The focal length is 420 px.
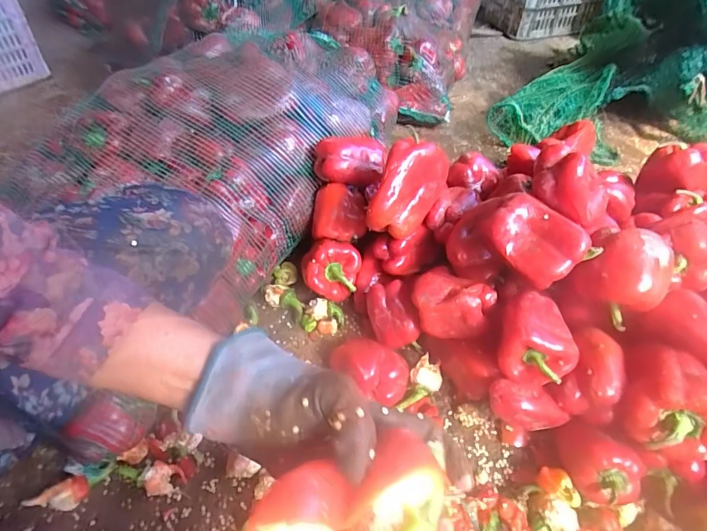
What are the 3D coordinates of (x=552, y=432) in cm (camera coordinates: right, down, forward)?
(21.5, 18.2, 46.8)

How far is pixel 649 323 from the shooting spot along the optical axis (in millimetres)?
435

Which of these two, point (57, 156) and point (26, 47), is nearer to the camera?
point (57, 156)

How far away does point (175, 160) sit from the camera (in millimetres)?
497

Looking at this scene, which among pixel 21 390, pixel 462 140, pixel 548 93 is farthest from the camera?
pixel 462 140

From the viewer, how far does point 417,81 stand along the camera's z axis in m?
0.727

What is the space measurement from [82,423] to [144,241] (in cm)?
19.3

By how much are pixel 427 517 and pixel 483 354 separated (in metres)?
0.277

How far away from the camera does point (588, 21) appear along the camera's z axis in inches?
31.33

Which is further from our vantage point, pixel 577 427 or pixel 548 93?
pixel 548 93

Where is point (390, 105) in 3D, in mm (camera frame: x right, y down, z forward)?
(54, -240, 634)

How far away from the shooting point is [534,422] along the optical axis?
45.0cm

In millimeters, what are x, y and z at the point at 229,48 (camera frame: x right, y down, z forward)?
(-164, -286, 548)

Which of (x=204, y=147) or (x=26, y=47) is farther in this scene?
(x=26, y=47)

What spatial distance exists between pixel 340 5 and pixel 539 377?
1.876 feet

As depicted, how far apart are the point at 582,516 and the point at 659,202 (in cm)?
37.6

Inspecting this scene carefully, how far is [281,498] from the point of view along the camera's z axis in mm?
210

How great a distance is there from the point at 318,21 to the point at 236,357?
58.5cm

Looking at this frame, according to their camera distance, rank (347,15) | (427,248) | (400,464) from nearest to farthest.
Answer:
(400,464), (427,248), (347,15)

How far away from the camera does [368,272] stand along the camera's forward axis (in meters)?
0.584

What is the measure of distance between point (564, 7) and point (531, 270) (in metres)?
0.614

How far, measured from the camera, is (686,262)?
42.8 centimetres

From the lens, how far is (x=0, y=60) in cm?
65.2
